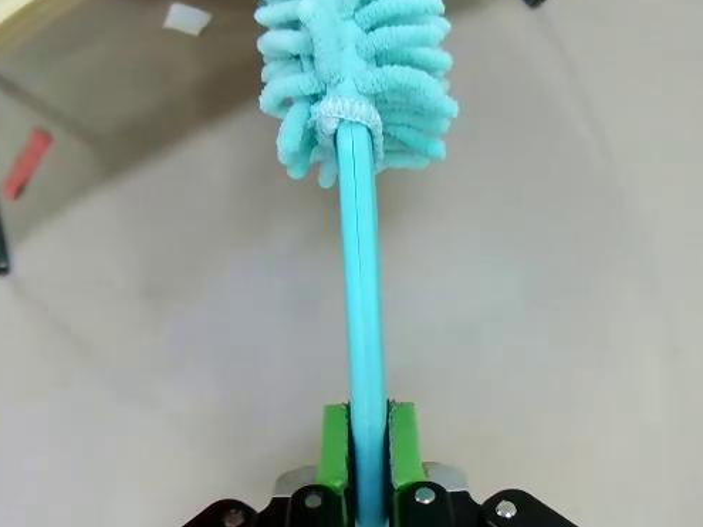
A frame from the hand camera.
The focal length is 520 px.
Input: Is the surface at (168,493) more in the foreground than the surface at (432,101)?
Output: No.
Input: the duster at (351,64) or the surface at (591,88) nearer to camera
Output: Going with the duster at (351,64).
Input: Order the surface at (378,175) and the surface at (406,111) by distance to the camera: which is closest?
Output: The surface at (406,111) is closer.
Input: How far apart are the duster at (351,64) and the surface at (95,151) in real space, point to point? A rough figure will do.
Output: Close to 23 cm.
